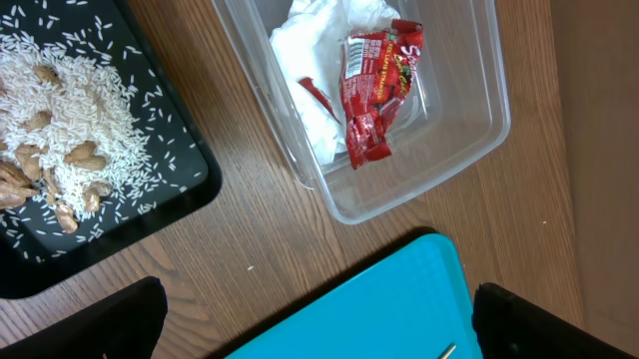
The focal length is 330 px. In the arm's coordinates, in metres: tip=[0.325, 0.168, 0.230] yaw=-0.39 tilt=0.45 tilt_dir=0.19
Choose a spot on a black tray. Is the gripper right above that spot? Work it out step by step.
Black tray: at (65, 255)
Going straight down, the gripper lands at: (228, 165)
Error right in the image ≈ -0.139 m
Error up in the image ≈ -0.071 m
Image right, in the arm's axes = (cos(yaw), sin(yaw)) = (cos(-0.39), sin(-0.39)) = (0.925, -0.380)
Image up, in the arm's axes = (-sin(yaw), cos(yaw)) = (0.380, 0.925)
Move = error right × image right + error up × image up = -0.139 × (0.925, -0.380) + (-0.071) × (0.380, 0.925) = (-0.156, -0.013) m
New position = tip + move = (0.325, 0.168) + (-0.156, -0.013) = (0.169, 0.155) m
Length of the move = √((-0.156)² + (-0.013)²) = 0.157 m
Lined up (within 0.02 m)? 0.157 ≥ 0.02, so no
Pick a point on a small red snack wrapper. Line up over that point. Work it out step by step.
Small red snack wrapper: at (382, 53)
Going straight down, the gripper lands at: (228, 165)
Error right in the image ≈ 0.120 m
Error up in the image ≈ 0.099 m
Image right, in the arm's axes = (cos(yaw), sin(yaw)) = (cos(-0.39), sin(-0.39)) = (0.925, -0.380)
Image up, in the arm's axes = (-sin(yaw), cos(yaw)) = (0.380, 0.925)
Move = error right × image right + error up × image up = 0.120 × (0.925, -0.380) + 0.099 × (0.380, 0.925) = (0.149, 0.046) m
New position = tip + move = (0.325, 0.168) + (0.149, 0.046) = (0.474, 0.214) m
Length of the move = √(0.149² + 0.046²) = 0.156 m
Lined up already (within 0.02 m)? 0.156 ≥ 0.02, so no
